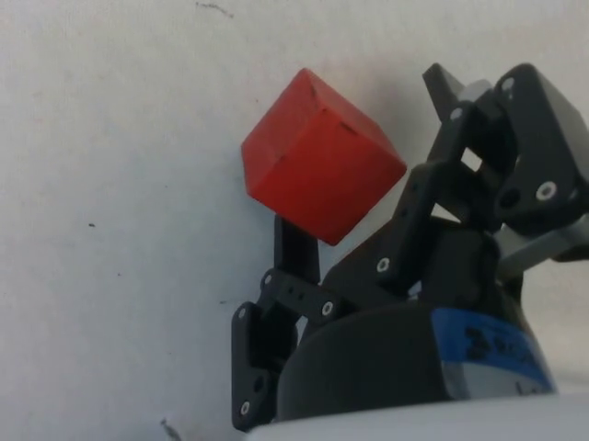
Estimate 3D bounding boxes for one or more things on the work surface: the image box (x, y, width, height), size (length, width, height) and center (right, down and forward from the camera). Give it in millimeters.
- red cube: [242, 69, 165, 175]; [50, 49, 48]; [11, -31, 250] mm

